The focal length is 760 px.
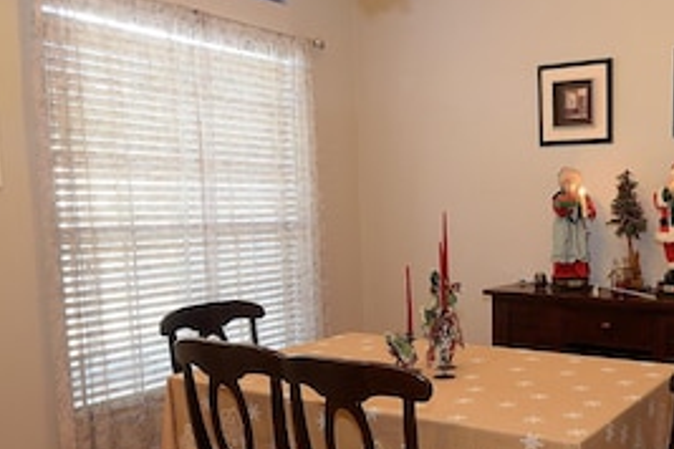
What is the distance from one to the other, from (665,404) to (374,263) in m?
2.74

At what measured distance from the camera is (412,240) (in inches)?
179

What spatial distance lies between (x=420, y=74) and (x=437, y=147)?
0.43m

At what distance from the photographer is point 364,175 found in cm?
474

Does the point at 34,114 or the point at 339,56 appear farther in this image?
the point at 339,56

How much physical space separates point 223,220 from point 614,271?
6.35 ft

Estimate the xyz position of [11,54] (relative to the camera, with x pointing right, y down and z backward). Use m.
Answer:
(-1.15, -0.61, -3.28)

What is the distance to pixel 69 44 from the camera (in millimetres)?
3397

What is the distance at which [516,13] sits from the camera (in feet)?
13.2

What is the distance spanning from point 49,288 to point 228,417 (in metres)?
1.19

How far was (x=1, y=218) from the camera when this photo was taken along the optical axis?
324 centimetres

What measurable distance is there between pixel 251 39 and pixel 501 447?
9.24 feet

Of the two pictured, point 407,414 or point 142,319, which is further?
point 142,319

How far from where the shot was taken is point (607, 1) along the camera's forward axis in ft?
12.0

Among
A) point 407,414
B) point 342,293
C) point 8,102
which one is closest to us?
point 407,414

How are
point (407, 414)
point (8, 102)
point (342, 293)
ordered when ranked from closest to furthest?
point (407, 414) → point (8, 102) → point (342, 293)

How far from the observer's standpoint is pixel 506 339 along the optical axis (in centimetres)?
362

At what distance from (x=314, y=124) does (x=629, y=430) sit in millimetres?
2882

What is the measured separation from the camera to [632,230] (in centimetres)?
344

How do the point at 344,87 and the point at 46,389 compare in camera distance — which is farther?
the point at 344,87

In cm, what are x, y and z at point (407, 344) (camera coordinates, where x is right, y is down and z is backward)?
(23, 37, -233)

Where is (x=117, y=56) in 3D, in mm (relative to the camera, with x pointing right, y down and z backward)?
(-857, -680, -3564)

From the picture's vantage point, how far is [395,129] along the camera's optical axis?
15.0ft
